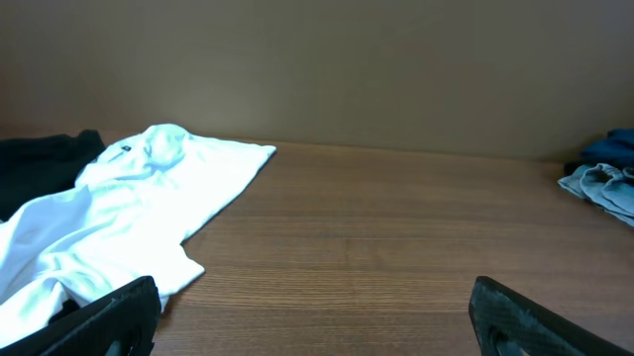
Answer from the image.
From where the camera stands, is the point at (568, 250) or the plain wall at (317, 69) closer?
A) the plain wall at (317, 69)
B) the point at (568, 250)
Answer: B
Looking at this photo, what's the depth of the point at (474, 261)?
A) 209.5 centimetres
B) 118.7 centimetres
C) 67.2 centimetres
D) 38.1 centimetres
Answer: D
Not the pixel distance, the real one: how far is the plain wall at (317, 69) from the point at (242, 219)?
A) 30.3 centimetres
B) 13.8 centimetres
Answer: A
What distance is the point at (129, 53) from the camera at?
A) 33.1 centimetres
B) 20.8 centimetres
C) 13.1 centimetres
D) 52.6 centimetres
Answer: D
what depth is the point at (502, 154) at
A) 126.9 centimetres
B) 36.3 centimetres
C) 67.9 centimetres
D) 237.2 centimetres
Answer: C
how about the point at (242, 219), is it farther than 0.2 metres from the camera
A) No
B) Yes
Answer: B
